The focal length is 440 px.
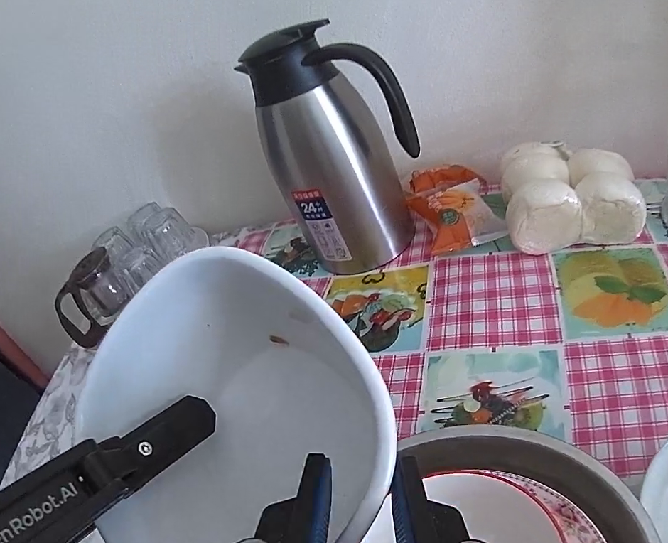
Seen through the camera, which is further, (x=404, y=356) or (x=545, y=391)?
(x=404, y=356)

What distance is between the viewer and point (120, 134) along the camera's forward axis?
65.1cm

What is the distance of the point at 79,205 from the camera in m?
0.780

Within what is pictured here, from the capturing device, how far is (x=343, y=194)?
0.447m

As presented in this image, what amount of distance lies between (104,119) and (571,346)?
738 mm

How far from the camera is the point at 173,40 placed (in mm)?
526

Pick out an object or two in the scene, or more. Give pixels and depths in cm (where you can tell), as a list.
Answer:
- tabletop (618, 364): 29.5 cm
- floral plate (490, 527)
- big bowl (234, 406): 16.2 cm

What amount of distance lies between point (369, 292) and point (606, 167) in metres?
0.291

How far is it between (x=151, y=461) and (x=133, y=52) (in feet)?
2.048

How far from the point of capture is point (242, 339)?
161 millimetres

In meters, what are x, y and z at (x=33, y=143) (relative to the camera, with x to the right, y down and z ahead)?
(-0.586, -0.283, 0.689)

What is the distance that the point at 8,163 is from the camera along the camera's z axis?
2.416 feet

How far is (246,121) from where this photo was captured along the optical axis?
59.8 cm

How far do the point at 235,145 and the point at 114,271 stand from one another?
0.258 meters

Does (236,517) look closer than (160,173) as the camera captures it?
Yes

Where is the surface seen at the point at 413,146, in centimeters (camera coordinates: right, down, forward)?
(7.6, -12.5, 41.4)

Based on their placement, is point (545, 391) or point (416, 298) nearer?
point (545, 391)

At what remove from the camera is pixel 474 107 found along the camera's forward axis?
510 millimetres
